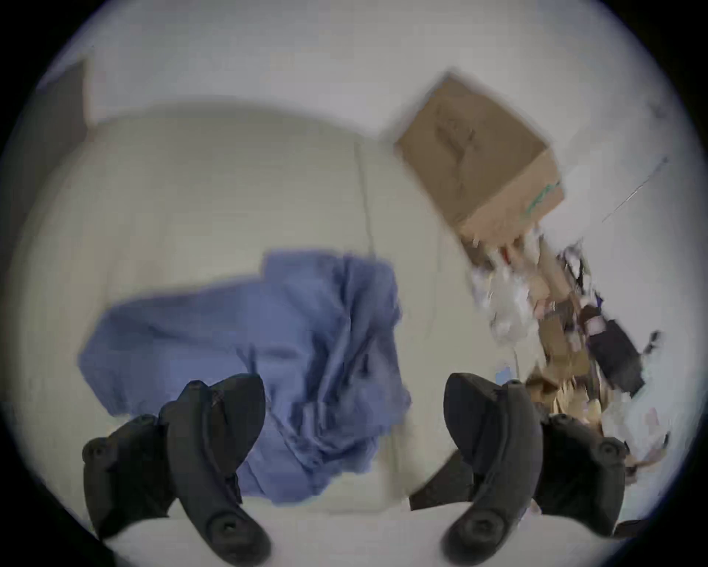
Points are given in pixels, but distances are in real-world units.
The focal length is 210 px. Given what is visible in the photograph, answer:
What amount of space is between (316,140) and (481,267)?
0.77 meters

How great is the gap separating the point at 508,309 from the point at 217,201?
0.93 m

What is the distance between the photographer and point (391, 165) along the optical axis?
0.76 metres

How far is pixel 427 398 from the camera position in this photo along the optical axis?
0.35 metres

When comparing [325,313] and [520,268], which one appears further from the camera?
[520,268]

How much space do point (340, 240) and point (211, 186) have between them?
298mm

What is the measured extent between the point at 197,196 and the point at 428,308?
552mm

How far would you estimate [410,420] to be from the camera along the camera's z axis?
314mm

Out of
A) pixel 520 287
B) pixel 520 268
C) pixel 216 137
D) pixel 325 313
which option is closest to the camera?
pixel 325 313

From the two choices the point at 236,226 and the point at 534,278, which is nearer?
the point at 236,226

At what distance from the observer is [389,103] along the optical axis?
70.1 cm

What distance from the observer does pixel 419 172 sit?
831 mm

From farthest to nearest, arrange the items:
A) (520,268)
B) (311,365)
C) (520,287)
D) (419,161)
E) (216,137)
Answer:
(520,268) > (419,161) > (520,287) > (216,137) > (311,365)

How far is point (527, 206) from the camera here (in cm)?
60.5

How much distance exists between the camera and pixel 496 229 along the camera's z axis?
2.402ft

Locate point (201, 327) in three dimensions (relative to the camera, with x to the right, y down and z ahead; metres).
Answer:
(-0.208, 0.059, 0.233)

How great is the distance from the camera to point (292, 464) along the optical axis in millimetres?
193

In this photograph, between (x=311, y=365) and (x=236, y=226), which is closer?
(x=311, y=365)

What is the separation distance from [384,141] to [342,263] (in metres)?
0.86

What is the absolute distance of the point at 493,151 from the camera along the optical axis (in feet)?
1.72

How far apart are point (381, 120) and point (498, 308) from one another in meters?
0.96

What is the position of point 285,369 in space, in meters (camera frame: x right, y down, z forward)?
(-0.093, 0.115, 0.260)

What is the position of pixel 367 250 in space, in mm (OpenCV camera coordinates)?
(28, -74, 453)
